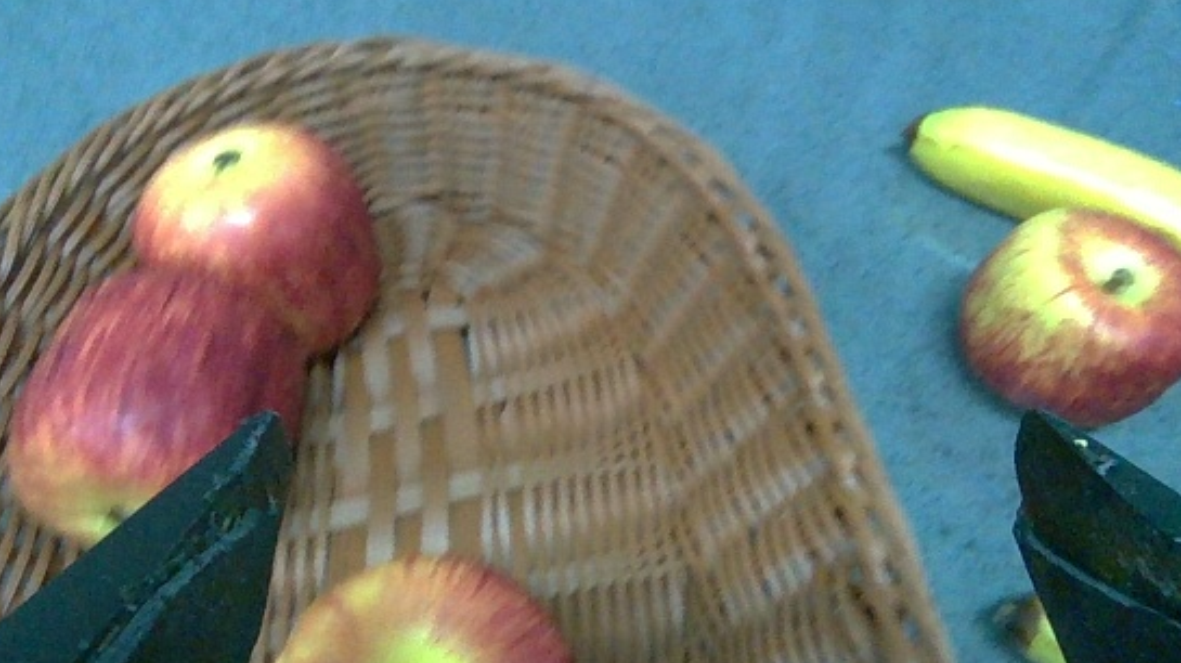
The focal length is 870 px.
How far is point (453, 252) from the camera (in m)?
0.317
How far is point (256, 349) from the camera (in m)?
0.217
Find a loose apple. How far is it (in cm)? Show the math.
Location: (1082, 317)
Edges: (1004, 397), (1163, 238)
Size in pixels = √((1163 − 1004)² + (397 − 238)²) = 225 px
True size ≈ 7.2 cm
Depth = focal length × true size / size in pixels = 870 × 7.2 / 225 = 27.8 cm
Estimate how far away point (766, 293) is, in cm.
24.7
